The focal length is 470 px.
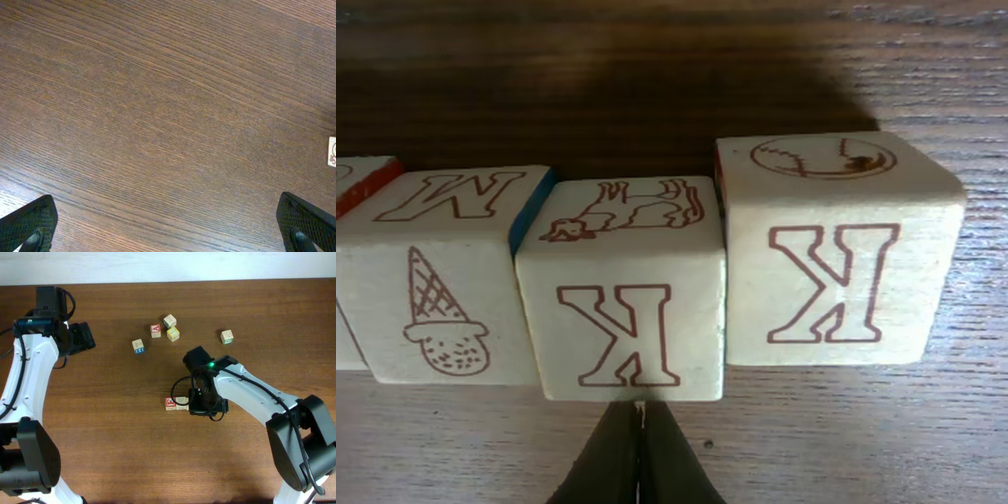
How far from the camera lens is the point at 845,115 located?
86mm

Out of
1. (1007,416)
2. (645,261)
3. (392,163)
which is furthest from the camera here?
(1007,416)

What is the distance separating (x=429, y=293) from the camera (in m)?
0.07

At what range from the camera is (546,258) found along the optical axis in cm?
6.5

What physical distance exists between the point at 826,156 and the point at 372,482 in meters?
0.16

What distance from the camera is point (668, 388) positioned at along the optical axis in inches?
3.03

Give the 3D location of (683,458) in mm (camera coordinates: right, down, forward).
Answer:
(2, 29, 68)

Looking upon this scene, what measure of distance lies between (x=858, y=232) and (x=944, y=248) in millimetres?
12

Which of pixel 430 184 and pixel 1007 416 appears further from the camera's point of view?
pixel 1007 416

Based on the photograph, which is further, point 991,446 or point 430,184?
point 991,446

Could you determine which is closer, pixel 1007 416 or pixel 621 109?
pixel 621 109

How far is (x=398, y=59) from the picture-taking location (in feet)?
0.26

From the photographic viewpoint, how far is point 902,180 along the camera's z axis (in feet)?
0.21

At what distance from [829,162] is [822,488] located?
107 millimetres

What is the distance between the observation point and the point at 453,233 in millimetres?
65

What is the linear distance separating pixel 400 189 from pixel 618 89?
43 millimetres

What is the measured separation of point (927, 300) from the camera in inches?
2.73

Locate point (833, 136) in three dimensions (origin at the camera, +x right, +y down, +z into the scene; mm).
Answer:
(27, -20, 83)

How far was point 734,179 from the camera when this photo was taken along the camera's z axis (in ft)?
0.22

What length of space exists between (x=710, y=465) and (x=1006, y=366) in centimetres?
7.7

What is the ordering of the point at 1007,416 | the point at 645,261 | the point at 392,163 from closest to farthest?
the point at 645,261 < the point at 392,163 < the point at 1007,416

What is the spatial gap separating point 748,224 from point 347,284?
0.199 feet

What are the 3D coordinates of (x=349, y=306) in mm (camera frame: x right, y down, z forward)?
(-51, 9, 71)
